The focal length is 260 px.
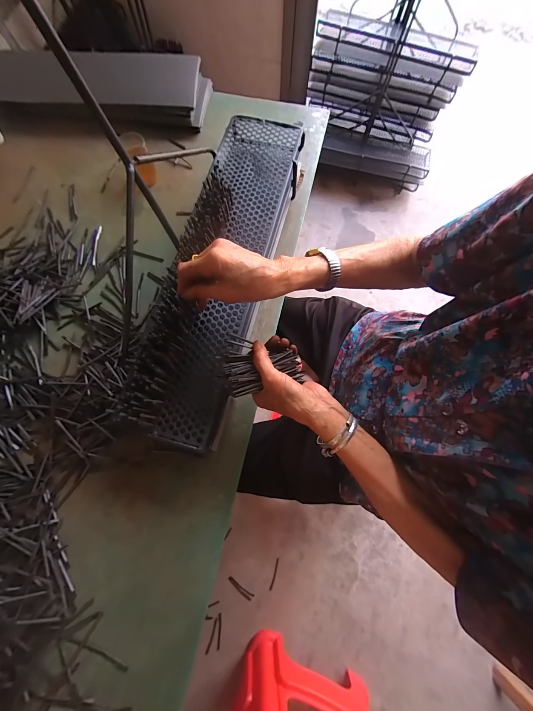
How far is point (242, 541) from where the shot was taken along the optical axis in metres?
0.893

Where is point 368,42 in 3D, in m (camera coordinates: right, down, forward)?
(0.415, -1.280, 1.047)

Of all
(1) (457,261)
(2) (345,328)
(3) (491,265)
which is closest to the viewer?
(3) (491,265)

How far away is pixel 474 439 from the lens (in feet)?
0.709

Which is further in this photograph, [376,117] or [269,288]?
[376,117]

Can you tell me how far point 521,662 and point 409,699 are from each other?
1.089 metres

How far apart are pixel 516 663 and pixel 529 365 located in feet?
0.718

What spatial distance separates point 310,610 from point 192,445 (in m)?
0.883

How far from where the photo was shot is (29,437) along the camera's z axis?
427mm

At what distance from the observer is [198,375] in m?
0.377

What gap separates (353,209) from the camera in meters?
1.298

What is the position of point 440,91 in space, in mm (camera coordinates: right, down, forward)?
(737, -1114, 1083)

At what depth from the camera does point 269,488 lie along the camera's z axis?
0.485 metres

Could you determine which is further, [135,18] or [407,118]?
[407,118]

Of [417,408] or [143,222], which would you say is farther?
[143,222]

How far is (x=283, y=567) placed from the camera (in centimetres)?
87.7

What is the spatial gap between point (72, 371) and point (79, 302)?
0.137m

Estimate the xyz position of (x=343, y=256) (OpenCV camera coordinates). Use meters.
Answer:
(0.102, -0.131, 0.340)

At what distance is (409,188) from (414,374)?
1.412 meters

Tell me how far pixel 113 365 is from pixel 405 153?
1.579 meters

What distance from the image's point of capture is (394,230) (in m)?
1.285

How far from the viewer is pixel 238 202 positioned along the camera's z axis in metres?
0.450

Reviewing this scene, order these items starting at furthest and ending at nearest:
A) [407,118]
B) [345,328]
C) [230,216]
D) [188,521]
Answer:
[407,118]
[345,328]
[230,216]
[188,521]
